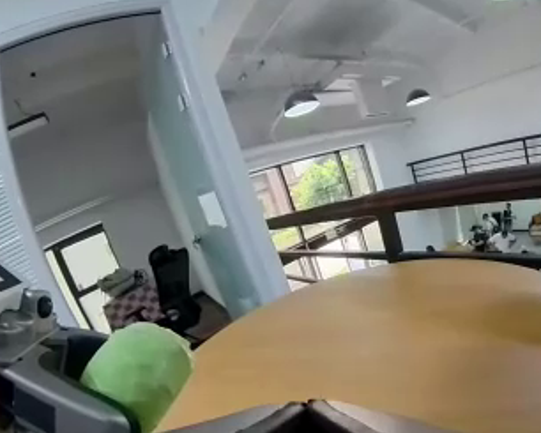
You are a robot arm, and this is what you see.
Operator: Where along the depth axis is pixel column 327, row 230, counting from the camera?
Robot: about 5.47m
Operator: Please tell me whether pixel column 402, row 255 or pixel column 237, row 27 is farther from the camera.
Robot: pixel column 237, row 27
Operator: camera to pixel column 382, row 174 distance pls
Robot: about 6.31m
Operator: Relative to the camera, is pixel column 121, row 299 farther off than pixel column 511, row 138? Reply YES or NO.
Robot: NO
